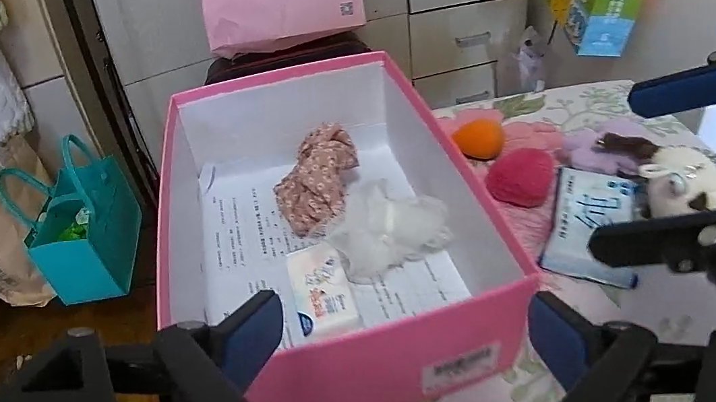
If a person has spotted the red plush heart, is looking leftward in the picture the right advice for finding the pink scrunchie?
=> Yes
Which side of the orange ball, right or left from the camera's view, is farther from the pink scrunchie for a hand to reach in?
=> Right
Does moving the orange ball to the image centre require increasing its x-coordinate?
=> No
